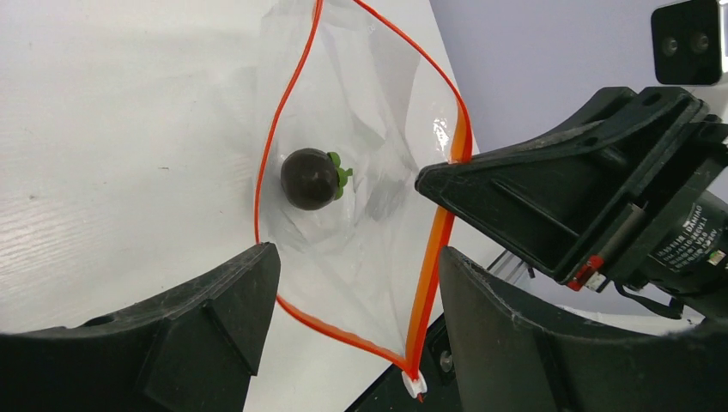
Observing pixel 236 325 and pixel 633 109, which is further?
pixel 633 109

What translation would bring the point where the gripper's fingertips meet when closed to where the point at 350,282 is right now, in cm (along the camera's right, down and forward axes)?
(-1.8, 7.1, 30.3)

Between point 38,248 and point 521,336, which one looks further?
point 38,248

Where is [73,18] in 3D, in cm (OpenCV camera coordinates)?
(-23.8, -15.5, 29.7)

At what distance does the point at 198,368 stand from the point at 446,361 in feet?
1.725

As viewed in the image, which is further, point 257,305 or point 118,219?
point 118,219

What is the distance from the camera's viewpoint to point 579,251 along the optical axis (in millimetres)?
177

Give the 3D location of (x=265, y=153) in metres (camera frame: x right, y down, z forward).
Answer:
(-0.112, -0.062, 0.402)

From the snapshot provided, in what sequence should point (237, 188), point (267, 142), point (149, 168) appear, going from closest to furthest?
point (149, 168)
point (237, 188)
point (267, 142)

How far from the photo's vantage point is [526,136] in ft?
2.496

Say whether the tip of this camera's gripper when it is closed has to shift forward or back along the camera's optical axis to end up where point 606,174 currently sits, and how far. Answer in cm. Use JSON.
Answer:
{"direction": "forward", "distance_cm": 2.5}

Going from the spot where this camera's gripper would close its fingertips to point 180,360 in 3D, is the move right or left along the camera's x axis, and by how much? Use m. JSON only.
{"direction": "left", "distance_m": 0.034}

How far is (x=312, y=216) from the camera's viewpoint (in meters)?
0.430

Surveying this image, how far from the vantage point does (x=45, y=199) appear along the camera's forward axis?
0.263 meters

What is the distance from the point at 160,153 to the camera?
325 mm

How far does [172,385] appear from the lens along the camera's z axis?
72 mm

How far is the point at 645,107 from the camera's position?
6.64 inches

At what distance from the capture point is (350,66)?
0.528m

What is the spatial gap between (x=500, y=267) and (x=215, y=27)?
0.632 m

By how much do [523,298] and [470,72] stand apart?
0.767 metres

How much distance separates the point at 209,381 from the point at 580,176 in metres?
0.174

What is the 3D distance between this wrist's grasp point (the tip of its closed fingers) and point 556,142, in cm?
11.6

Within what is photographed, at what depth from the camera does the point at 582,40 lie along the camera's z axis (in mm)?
650

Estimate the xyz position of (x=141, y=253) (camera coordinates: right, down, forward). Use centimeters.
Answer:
(-18.5, 3.5, 30.0)

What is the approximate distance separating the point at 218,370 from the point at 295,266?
312 mm

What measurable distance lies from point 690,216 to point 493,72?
649 millimetres

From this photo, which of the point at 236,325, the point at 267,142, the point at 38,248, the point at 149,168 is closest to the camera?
the point at 236,325
